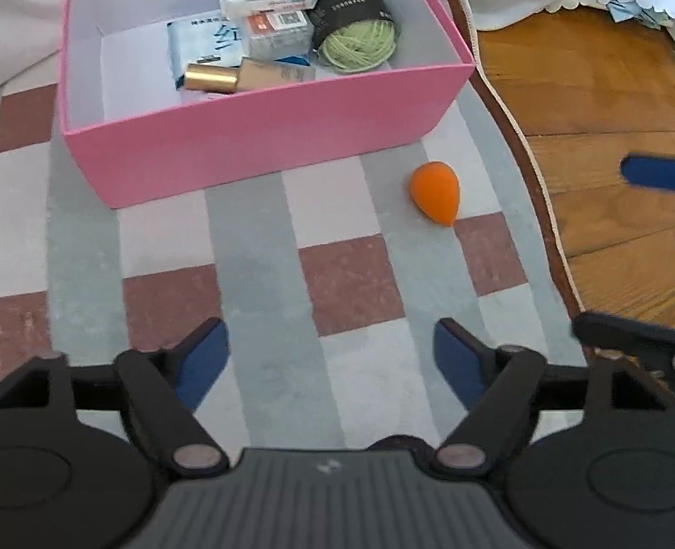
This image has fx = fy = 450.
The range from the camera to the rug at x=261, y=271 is 32.5 cm.
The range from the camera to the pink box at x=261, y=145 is 30.0 cm.
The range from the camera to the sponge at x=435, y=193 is 33.9 cm.
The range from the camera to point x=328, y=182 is 35.6 cm.
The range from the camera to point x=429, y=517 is 5.3 cm.
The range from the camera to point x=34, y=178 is 30.7 cm.
